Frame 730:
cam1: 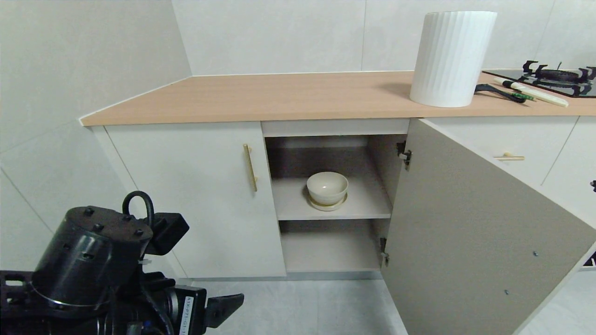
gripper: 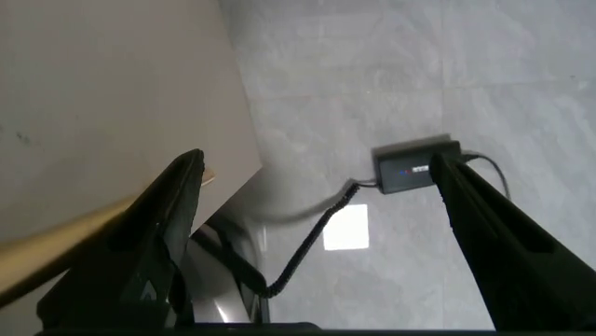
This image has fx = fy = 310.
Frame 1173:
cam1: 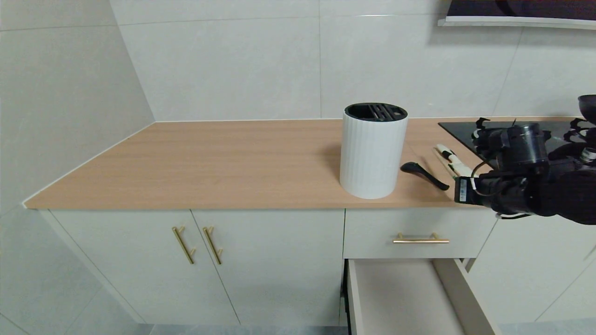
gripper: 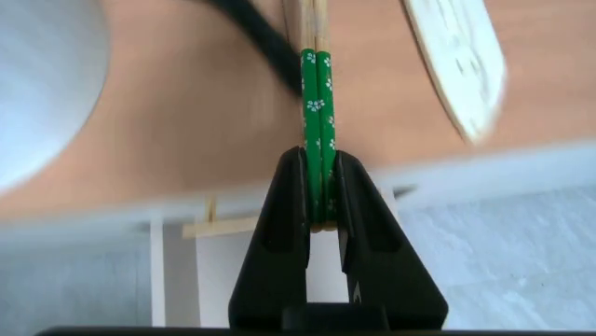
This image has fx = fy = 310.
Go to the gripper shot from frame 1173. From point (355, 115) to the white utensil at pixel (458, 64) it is 0.074 metres.
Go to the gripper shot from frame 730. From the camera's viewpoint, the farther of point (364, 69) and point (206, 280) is point (364, 69).
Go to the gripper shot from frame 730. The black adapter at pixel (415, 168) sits 0.709 metres from the camera.
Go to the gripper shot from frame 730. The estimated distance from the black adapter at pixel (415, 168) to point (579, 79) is 0.451 metres.
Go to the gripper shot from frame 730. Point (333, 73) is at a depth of 0.705 metres.
